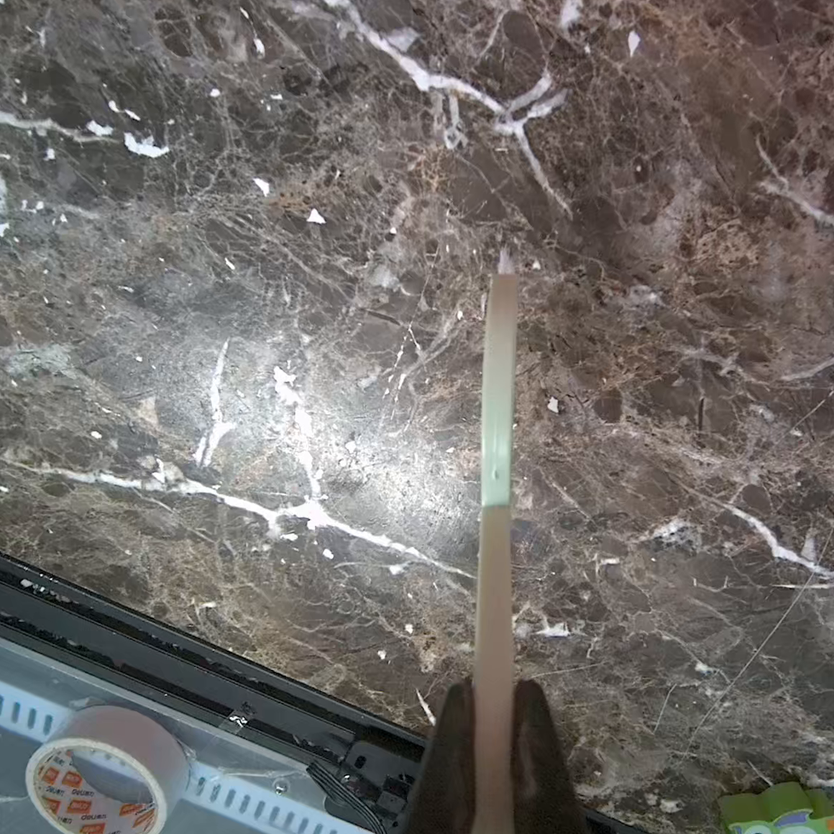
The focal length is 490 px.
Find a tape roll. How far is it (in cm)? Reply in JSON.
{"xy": [107, 775], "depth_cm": 34.2}
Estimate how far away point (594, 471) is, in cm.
27.1
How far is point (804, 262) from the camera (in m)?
0.24
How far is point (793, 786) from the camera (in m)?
0.32
